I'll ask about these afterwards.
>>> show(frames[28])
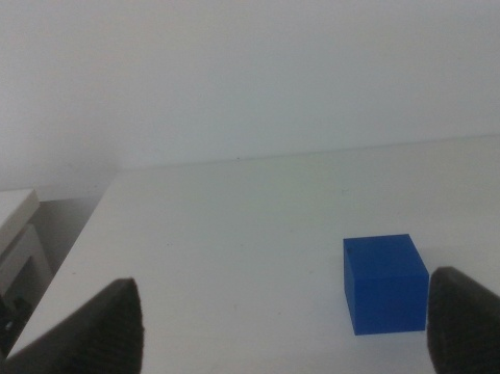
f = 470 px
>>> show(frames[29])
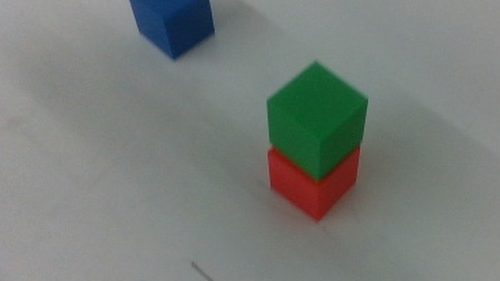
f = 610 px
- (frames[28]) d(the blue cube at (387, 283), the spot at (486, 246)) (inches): 6.0
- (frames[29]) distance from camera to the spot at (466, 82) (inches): 21.5
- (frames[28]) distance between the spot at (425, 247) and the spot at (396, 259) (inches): 4.3
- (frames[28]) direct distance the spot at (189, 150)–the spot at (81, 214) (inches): 7.6
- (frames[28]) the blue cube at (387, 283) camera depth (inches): 12.6
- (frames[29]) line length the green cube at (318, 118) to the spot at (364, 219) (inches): 4.5
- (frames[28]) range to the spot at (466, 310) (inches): 3.7
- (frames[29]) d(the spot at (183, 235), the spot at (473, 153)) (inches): 9.8
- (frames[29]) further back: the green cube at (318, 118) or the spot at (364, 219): spot at (364, 219)
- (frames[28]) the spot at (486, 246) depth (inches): 16.4
